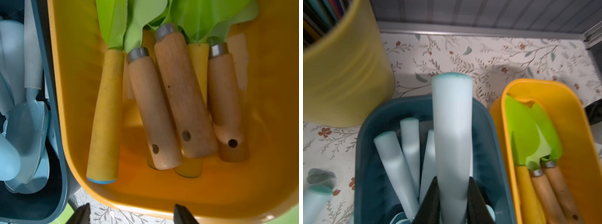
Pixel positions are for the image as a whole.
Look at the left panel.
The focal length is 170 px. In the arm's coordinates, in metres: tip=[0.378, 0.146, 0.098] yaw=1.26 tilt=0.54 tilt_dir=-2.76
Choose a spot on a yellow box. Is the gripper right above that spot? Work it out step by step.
Yellow box: pixel (288, 155)
Where the gripper would land: (152, 186)
Error right in the image ~ 0.082 m
Error up in the image ~ 0.032 m
Image right, in the arm's axes = (cos(yaw), sin(yaw)) = (cos(1.26), sin(1.26)) = (0.306, 0.952)
Image up, in the arm's axes = (-sin(yaw), cos(yaw)) = (-0.952, 0.306)
Move = error right * image right + error up * image up = 0.082 * (0.306, 0.952) + 0.032 * (-0.952, 0.306) = (-0.005, 0.088) m
Target = tip + move = (0.378, 0.146) + (-0.005, 0.088) = (0.373, 0.234) m
Distance to move = sqrt((-0.005)**2 + 0.088**2) = 0.088 m
Lined up (within 0.02 m)? 0.088 >= 0.02, so no
